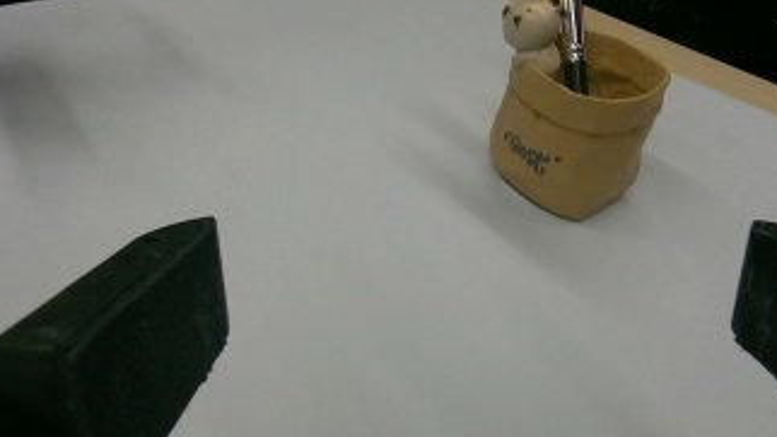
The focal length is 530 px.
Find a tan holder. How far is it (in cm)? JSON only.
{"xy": [568, 136], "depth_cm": 25.2}
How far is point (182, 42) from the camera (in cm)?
42.8
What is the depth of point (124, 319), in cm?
6.1
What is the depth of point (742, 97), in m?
0.44
